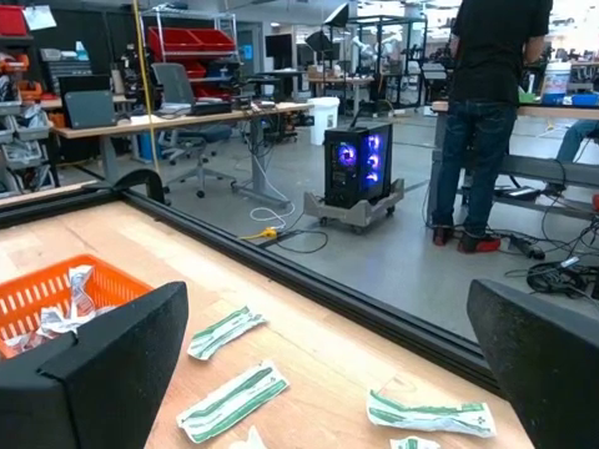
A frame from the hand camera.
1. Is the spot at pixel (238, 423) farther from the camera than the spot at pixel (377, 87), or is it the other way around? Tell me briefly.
That's the spot at pixel (377, 87).
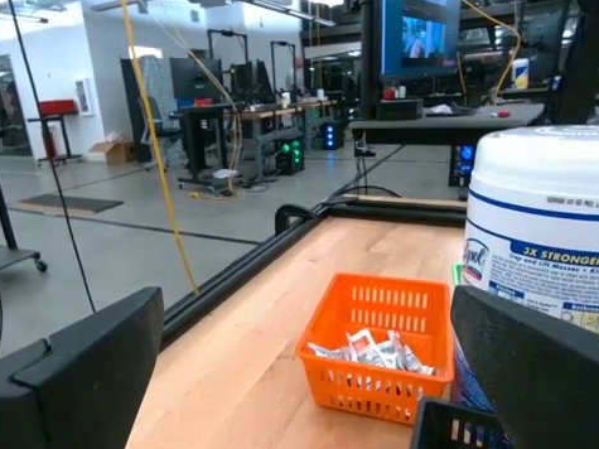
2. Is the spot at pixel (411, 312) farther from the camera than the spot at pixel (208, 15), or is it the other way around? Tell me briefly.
That's the spot at pixel (208, 15).
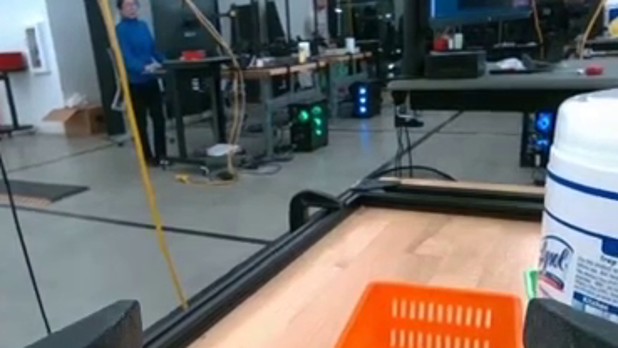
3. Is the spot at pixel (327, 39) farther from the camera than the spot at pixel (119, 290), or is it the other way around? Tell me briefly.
That's the spot at pixel (327, 39).
